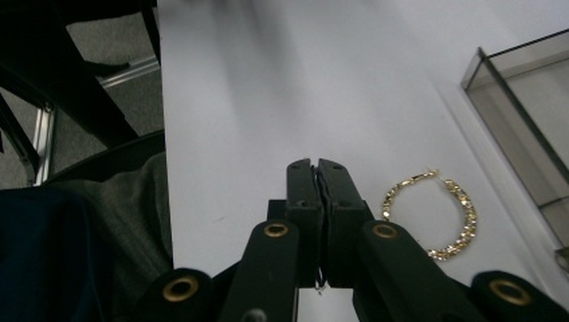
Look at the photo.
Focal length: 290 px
1. Report the point-to-point distance between the surface at (369, 97) and the surface at (416, 191).
66 mm
2. Give an estimate of the distance between the surface at (486, 199) and the surface at (497, 50).
99 mm
3. In the actual world, the surface at (86, 294) is how far from the surface at (211, 248)?
165 mm
4. By how much does the camera's distance to the surface at (369, 97) exceed its distance to the surface at (416, 191)?
29 mm
5. So how far away from us is the surface at (306, 98) in this picture?
194 mm
6. Quick one: depth of the surface at (86, 294)?
247 mm
7. What's the distance from my viewpoint to the surface at (211, 248)?
166 mm
